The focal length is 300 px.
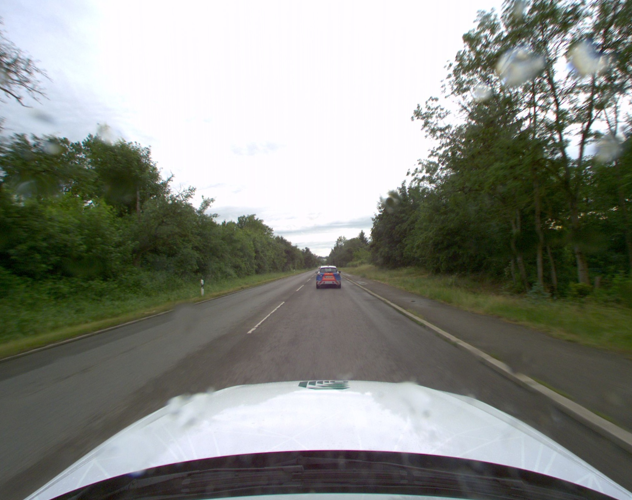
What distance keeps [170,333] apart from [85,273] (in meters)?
11.0

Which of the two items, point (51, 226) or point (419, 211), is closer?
point (51, 226)

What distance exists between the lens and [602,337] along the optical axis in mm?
5220

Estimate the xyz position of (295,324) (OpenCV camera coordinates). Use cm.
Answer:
(-53, 193, 791)

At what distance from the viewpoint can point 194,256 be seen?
23.7 meters

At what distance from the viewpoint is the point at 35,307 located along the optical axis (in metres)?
10.7

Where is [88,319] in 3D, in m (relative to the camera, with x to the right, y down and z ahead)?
(-7.61, 2.32, 10.21)

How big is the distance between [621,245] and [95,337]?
25.8 meters

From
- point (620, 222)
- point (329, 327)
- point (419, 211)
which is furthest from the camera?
point (419, 211)

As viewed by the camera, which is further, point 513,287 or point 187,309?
point 513,287

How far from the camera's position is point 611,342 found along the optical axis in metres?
4.93

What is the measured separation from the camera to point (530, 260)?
16.8 m

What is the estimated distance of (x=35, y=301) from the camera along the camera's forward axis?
1065cm

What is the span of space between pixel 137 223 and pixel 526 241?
25.5 meters

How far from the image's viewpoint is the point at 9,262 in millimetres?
12280

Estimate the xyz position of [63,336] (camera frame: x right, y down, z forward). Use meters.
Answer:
(-6.03, 2.05, 7.26)

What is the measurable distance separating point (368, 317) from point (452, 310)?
9.47ft

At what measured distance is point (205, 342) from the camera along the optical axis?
6.25 metres

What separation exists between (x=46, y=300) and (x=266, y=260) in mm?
39947

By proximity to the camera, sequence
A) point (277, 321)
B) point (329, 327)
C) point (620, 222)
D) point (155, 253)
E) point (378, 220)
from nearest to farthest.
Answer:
point (329, 327) < point (277, 321) < point (620, 222) < point (155, 253) < point (378, 220)

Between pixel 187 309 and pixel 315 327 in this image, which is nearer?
pixel 315 327

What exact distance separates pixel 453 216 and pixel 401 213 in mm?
13972

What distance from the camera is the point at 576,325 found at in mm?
5871
